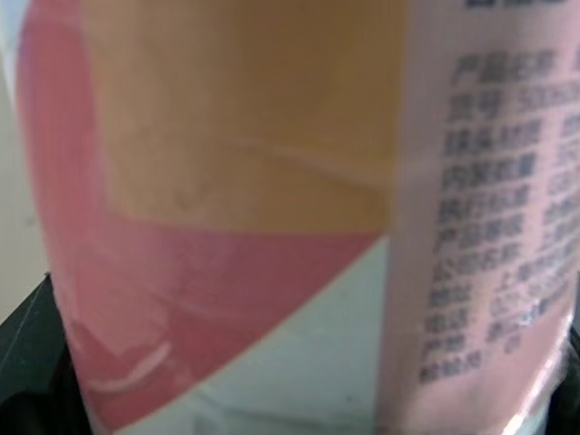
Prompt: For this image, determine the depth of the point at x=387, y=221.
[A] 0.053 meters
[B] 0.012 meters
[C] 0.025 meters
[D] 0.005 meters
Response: A

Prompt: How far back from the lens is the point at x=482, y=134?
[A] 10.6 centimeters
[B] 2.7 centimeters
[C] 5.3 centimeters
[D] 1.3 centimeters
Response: C

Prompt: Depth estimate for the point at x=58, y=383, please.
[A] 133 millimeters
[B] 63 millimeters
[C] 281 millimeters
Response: B

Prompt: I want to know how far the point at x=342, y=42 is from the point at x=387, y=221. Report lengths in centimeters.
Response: 1.8 centimeters

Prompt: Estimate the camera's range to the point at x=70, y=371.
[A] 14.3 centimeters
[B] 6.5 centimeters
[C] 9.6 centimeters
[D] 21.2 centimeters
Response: B

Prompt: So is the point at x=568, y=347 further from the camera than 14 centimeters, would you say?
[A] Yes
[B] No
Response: B

